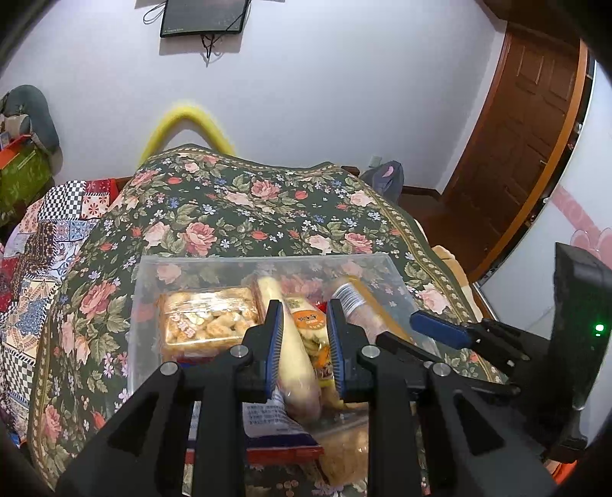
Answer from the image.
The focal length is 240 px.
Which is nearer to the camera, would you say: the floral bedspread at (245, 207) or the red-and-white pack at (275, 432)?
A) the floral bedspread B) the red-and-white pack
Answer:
B) the red-and-white pack
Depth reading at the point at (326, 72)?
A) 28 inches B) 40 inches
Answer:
B) 40 inches
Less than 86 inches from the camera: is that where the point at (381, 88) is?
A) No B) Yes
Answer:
B) Yes
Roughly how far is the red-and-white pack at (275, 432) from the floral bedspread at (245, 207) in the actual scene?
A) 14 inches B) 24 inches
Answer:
A) 14 inches
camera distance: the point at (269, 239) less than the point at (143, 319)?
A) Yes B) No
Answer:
B) No
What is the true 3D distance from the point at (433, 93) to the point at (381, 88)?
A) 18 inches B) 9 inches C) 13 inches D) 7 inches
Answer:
A) 18 inches
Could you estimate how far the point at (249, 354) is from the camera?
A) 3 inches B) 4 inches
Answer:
A) 3 inches
